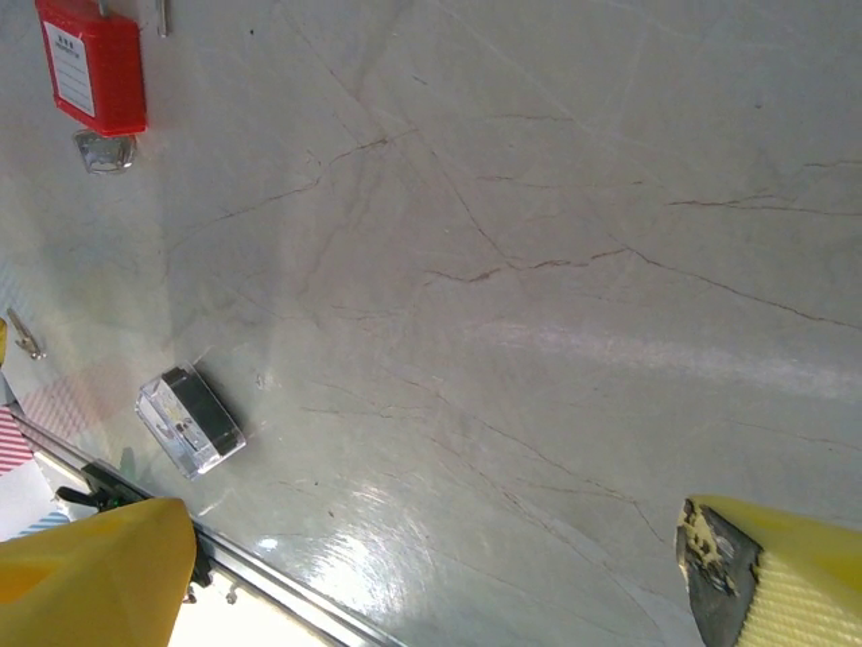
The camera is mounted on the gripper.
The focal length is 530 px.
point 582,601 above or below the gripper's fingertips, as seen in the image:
below
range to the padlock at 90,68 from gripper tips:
22.8 centimeters
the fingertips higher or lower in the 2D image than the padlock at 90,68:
lower
